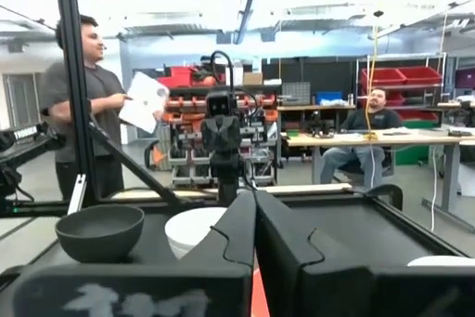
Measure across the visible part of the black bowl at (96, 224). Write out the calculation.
True span ~ 12.7 cm
Opposite edges: (57, 233), (140, 233)
Apparent span = 140 - 57 = 83 px
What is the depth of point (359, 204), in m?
0.730
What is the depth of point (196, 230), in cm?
54.6
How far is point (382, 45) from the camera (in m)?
4.481
